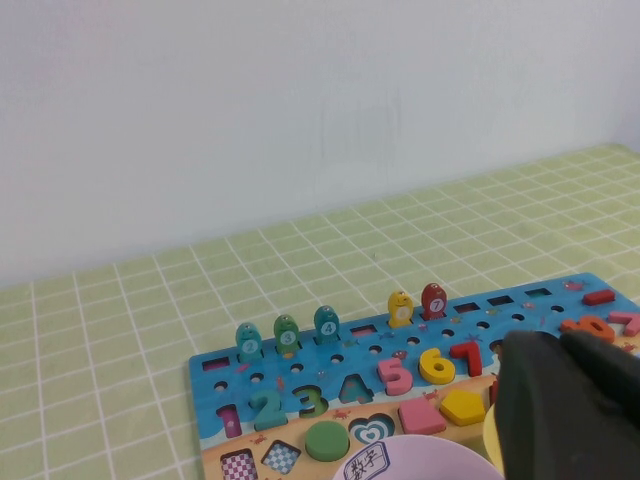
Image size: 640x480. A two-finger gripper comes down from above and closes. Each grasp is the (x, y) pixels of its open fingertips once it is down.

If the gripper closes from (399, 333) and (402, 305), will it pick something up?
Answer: Yes

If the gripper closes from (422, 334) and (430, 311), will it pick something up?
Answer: No

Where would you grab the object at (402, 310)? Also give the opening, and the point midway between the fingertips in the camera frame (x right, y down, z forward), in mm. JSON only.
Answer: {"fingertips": [[382, 306], [413, 332]], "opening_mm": 56, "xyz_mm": [76, 72, 611]}

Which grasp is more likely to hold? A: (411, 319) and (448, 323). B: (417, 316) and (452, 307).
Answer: B

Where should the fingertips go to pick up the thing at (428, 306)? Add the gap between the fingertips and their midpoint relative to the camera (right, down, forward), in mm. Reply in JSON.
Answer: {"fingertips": [[415, 309], [451, 314]], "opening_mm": 36, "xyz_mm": [114, 65, 620]}

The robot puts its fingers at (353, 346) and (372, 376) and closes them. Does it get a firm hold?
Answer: No

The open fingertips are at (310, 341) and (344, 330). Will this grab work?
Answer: Yes

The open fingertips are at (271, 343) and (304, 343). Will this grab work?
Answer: Yes

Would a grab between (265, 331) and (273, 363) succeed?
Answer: No

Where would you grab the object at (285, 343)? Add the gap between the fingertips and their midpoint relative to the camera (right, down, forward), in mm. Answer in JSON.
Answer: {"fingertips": [[270, 345], [304, 343]], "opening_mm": 33, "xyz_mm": [-33, 93, 586]}

